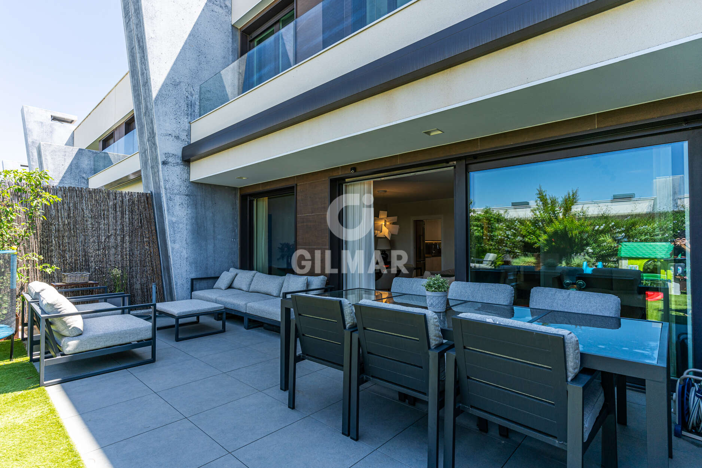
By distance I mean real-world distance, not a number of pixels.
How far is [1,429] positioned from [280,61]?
495 cm

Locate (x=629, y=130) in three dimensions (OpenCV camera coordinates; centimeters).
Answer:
(256, -95, 317)

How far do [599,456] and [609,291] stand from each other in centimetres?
170

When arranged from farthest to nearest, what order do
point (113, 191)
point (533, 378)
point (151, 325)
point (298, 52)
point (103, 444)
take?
point (113, 191) → point (298, 52) → point (151, 325) → point (103, 444) → point (533, 378)

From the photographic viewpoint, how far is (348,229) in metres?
5.84

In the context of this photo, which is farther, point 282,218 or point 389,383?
point 282,218

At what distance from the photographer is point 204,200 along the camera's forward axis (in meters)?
7.20

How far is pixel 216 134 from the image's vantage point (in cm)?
596

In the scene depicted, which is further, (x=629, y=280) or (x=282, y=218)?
(x=282, y=218)

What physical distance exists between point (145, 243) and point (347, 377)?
6.14 meters

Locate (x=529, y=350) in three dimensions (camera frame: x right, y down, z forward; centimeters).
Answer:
(85, 56, 164)

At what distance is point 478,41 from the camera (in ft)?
8.91

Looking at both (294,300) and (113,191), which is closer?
(294,300)

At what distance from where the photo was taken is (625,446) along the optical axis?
7.64 ft

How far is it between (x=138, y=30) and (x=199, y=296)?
5.03 meters

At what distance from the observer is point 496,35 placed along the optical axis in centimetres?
262

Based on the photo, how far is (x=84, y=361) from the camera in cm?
402

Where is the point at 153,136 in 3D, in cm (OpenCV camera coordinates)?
(-373, -185, 653)

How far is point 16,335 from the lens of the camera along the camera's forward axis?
16.9 feet

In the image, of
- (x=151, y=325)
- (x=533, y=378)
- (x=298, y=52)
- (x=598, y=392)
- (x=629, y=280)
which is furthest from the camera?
(x=298, y=52)

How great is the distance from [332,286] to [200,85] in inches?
192

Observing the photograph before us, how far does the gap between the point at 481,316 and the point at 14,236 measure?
692cm

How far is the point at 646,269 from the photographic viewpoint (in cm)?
315
